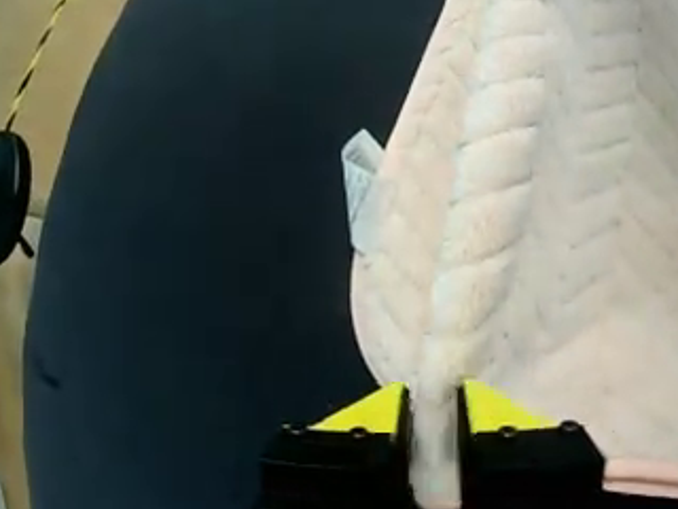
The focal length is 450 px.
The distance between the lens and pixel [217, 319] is 0.193 m.
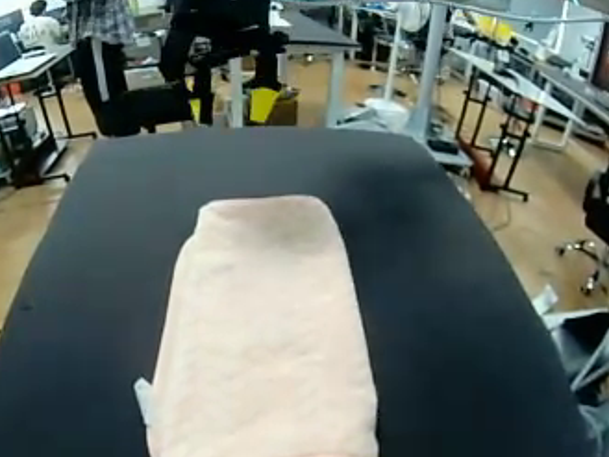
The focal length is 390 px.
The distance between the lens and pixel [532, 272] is 1.694 m.
